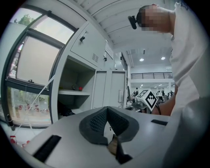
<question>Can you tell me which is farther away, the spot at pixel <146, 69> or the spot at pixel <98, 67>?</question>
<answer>The spot at pixel <146, 69></answer>
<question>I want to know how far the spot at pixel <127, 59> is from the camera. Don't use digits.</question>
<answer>Seventeen feet</answer>
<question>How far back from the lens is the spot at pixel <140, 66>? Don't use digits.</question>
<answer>Nineteen feet</answer>
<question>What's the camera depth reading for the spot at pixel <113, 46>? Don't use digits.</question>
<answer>Five feet</answer>
